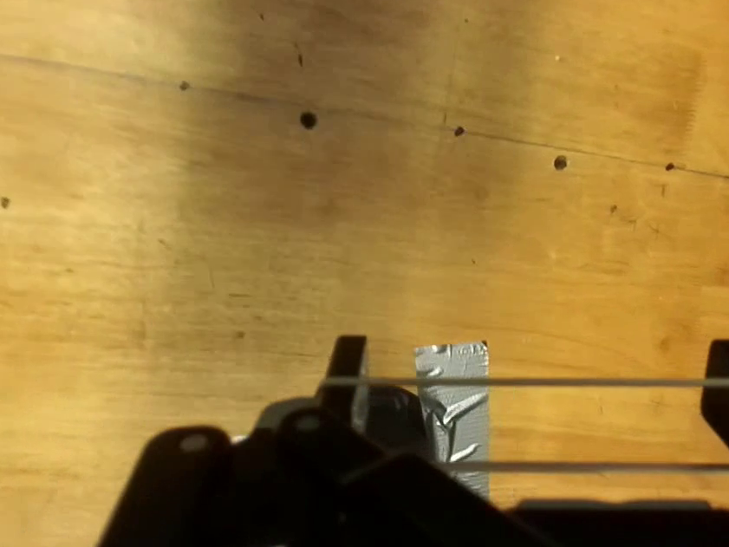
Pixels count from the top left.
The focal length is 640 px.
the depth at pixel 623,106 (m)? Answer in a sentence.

It's 0.390 m away.

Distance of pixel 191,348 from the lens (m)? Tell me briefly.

About 0.385 m.

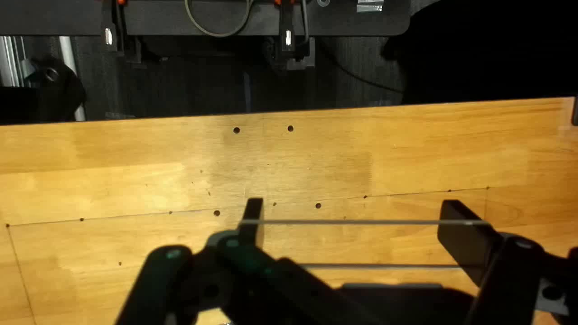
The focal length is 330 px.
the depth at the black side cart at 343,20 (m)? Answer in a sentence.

It's 0.467 m away.

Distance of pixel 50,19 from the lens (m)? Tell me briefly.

About 0.430 m.

